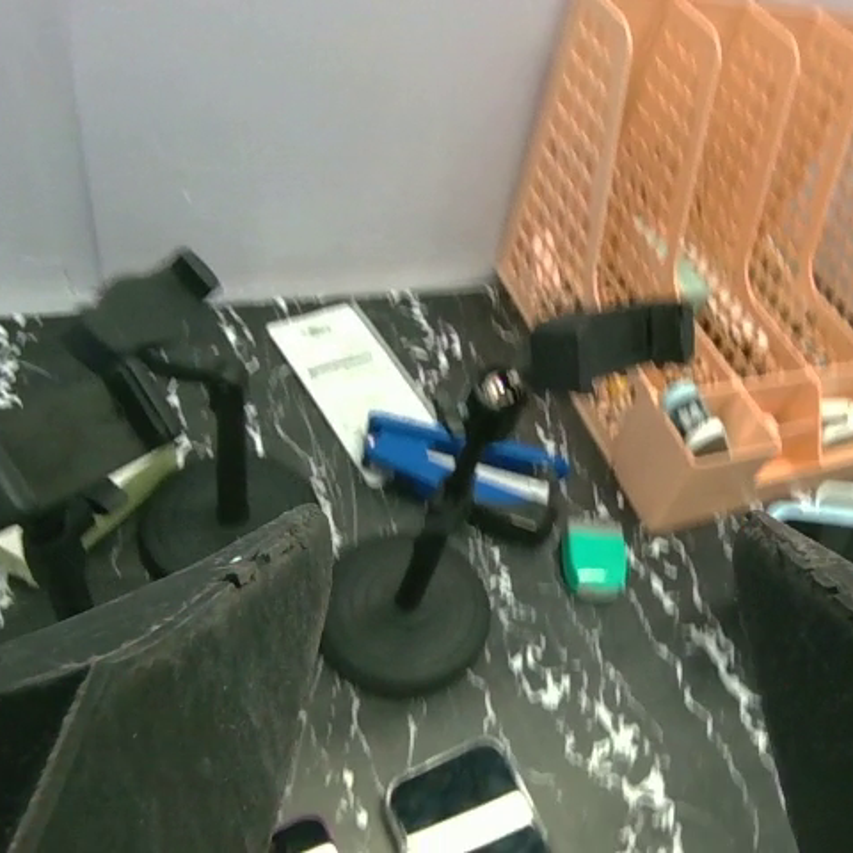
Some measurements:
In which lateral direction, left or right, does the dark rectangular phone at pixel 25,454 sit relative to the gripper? left
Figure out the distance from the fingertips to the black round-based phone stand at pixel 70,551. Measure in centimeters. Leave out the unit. 26.9
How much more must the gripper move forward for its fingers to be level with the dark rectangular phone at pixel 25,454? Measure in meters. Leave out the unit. 0.074
